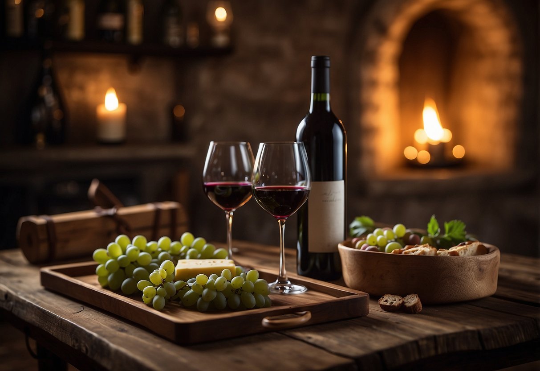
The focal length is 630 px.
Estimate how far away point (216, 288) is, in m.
0.925
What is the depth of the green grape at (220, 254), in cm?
119.7
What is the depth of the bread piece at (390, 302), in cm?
98.3
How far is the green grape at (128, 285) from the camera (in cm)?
102.2
